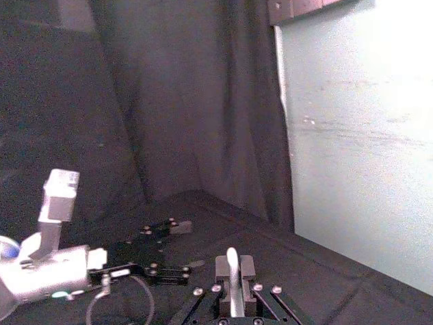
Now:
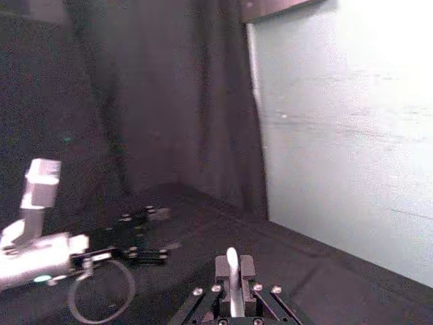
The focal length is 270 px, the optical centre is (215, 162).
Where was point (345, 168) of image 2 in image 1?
[381, 179]
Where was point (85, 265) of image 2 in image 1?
[104, 282]
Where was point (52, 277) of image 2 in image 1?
[70, 292]
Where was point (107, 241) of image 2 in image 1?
[126, 257]
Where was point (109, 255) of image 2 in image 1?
[128, 272]
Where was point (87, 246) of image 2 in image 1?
[105, 261]
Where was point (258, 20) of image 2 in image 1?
[286, 22]
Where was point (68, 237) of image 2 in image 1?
[87, 251]
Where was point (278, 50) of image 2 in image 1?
[307, 54]
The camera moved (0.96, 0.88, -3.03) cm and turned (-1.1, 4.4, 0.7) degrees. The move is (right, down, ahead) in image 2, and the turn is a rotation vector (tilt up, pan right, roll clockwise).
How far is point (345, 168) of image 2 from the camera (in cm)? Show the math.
In image 1: (381, 179)
Lens distortion: small
With the camera's turn undone = (381, 179) rotated by (1.1, -4.4, -0.7) degrees = (354, 171)
Disparity in x = 354 - 345 = 9 px, too small to triangulate
Depth ≈ 75.2 cm
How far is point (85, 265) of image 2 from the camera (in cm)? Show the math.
In image 1: (104, 282)
Lens distortion: small
With the camera's turn undone = (104, 282) rotated by (1.1, -4.4, -0.7) degrees = (82, 281)
Disparity in y = 281 - 265 = 16 px
Pixels from centre = 281 - 162 = 119 px
Depth = (focal length · move down - pixels from centre · move ahead) / disparity = (270 · 0.88 - 119 · (-3.03)) / 16 = (237.6 - (-360.57)) / 16 = 598.17 / 16 = 37.4 cm
